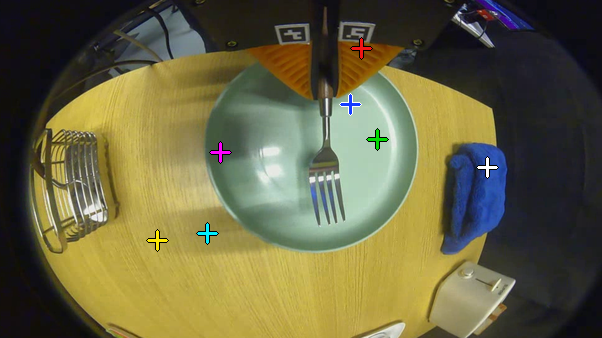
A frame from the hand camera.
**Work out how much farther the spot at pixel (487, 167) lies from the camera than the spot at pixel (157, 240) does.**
Roughly 3.9 centimeters farther from the camera.

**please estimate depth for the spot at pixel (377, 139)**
Close to 20.1 centimeters.

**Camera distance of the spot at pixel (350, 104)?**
Approximately 19.0 centimeters.

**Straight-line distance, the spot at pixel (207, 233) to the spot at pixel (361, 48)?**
Looks like 20.2 centimeters.

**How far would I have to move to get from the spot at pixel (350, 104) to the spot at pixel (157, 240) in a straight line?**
About 25.2 centimeters, straight-line.

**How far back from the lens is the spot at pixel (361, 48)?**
About 7.9 centimeters from the camera.

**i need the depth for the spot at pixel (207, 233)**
17.0 centimeters or so.

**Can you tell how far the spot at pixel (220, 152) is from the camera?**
Roughly 15.0 centimeters.

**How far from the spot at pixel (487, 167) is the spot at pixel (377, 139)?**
Around 17.7 centimeters, point to point.

